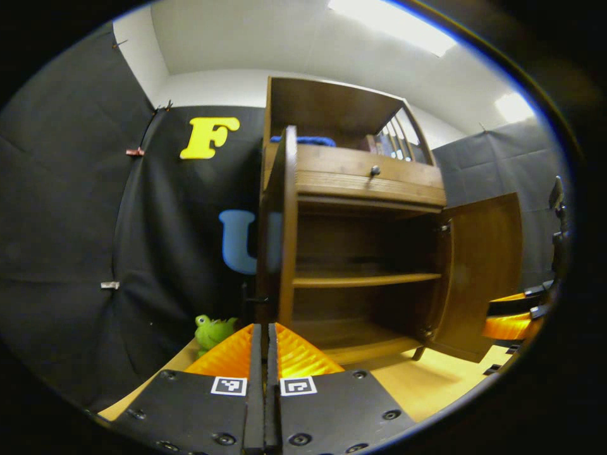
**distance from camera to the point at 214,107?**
959 mm.

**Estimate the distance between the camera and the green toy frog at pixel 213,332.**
459 mm.

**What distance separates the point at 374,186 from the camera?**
517 mm.

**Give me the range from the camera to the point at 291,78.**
615 mm.

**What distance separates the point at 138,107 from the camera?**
603 mm.

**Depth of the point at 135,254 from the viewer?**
665 mm.

